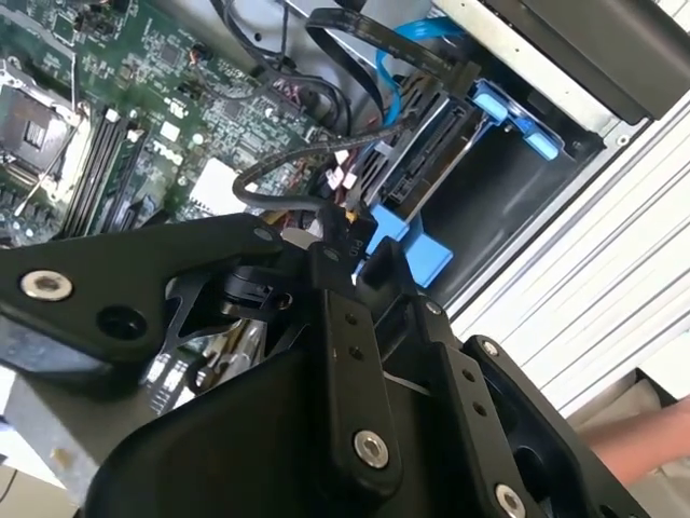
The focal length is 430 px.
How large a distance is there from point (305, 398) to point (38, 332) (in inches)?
1.79

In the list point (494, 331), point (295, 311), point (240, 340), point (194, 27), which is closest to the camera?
point (295, 311)

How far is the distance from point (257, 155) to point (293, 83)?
2.70 inches

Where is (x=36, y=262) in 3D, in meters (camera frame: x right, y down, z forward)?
(-0.053, 0.001, 0.072)

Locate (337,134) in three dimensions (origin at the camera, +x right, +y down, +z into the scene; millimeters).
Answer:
(-5, -98, 341)

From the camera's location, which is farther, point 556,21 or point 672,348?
point 672,348

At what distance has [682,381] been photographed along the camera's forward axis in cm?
58.0

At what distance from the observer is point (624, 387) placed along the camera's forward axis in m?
0.65

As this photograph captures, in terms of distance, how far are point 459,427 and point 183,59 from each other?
0.34 metres

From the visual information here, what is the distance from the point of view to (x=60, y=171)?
0.37 meters

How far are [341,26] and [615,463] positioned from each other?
703 millimetres

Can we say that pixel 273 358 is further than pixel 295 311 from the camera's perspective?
No

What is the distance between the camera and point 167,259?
8.9 cm

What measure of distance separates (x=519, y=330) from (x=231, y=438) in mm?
419

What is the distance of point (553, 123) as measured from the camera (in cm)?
19.4

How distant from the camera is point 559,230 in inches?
14.94

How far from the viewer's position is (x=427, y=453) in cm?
8.2

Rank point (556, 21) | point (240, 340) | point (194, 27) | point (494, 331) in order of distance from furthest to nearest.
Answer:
1. point (494, 331)
2. point (240, 340)
3. point (194, 27)
4. point (556, 21)

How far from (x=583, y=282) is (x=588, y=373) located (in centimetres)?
12.1

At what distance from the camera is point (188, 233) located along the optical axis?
0.325 ft

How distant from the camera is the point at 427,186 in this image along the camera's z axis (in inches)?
8.55

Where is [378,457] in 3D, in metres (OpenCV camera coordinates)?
(0.006, 0.032, 0.068)

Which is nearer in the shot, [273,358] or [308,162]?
[273,358]
